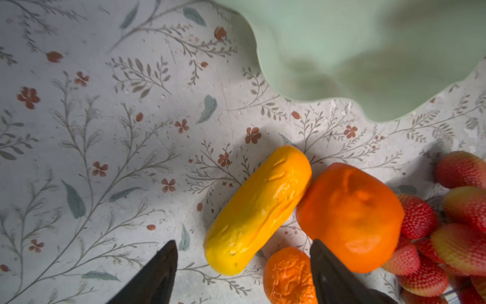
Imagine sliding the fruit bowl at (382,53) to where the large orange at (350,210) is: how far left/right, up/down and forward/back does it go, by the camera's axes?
Left by 5.8 cm; down by 12.7 cm; back by 4.3 cm
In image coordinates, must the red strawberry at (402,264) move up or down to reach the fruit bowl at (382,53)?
Up
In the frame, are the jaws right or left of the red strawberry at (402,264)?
Left
